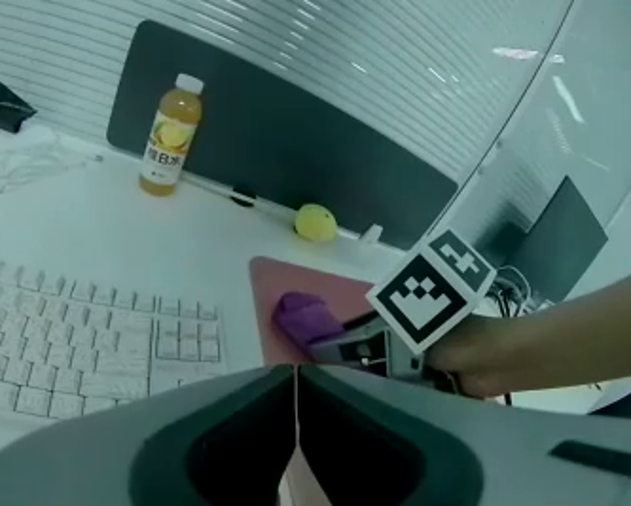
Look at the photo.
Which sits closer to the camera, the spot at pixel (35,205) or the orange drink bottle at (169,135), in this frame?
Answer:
spot at pixel (35,205)
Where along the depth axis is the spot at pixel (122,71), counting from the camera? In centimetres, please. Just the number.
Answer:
36.2
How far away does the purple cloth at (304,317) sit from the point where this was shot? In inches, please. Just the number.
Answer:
13.0
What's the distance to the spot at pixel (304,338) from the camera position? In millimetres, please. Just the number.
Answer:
325
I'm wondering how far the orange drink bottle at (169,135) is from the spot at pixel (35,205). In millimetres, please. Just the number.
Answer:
210
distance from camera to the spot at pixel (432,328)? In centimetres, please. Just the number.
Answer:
20.9
